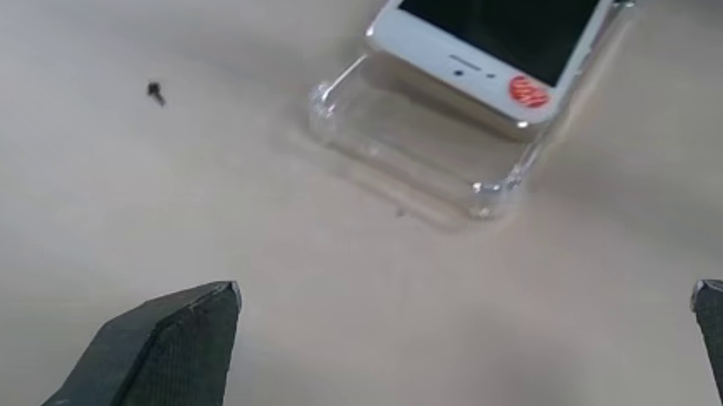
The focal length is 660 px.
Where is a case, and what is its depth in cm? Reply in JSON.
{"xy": [397, 125], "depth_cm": 17.8}
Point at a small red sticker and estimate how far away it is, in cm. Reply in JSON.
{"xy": [527, 92], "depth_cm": 17.5}
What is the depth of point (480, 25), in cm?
18.3
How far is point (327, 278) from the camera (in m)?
0.15
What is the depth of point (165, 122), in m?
0.17
